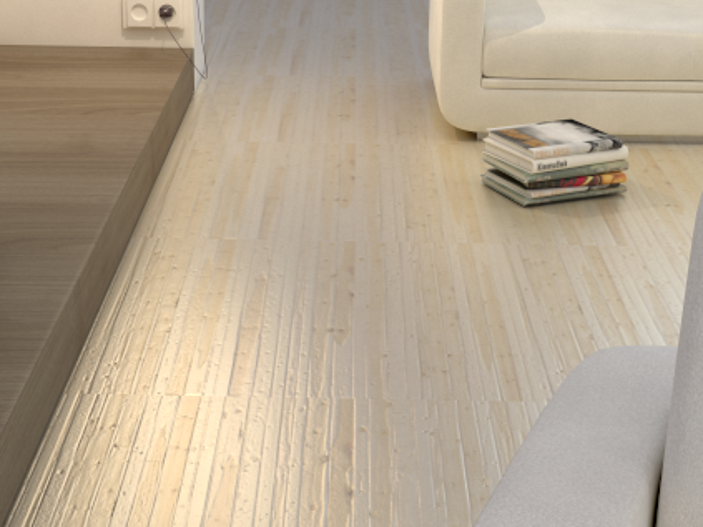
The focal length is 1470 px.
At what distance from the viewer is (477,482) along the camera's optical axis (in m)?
2.55

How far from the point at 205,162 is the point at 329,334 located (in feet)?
4.33

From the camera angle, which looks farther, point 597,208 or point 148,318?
point 597,208

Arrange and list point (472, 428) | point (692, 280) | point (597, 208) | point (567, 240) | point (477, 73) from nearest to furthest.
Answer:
point (692, 280)
point (472, 428)
point (567, 240)
point (597, 208)
point (477, 73)

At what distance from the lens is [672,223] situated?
12.7 ft

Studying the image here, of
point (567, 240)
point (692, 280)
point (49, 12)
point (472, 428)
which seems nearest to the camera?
point (692, 280)

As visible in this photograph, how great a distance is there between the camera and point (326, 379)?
9.61 ft

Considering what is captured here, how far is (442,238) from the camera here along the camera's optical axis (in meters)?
3.72

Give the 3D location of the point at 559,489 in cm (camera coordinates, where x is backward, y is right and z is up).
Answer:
(-135, 19, -20)

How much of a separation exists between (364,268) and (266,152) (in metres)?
1.02

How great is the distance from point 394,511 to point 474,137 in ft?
7.65

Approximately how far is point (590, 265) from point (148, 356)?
3.75ft

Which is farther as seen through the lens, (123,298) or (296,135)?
(296,135)

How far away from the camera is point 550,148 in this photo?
394 centimetres

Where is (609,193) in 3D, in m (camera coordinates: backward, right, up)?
(-4.07, 0.71, 0.19)

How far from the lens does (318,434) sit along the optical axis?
2.71 metres

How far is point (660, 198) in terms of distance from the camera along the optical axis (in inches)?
160

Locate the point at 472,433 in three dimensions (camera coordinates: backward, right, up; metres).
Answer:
(-2.73, 0.22, -0.31)

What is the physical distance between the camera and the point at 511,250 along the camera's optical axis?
3.65 meters

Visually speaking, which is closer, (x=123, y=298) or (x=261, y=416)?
(x=261, y=416)

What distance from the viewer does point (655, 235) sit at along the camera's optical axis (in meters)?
3.78

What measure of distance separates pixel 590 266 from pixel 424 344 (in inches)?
25.3

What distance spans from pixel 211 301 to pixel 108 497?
0.88 metres
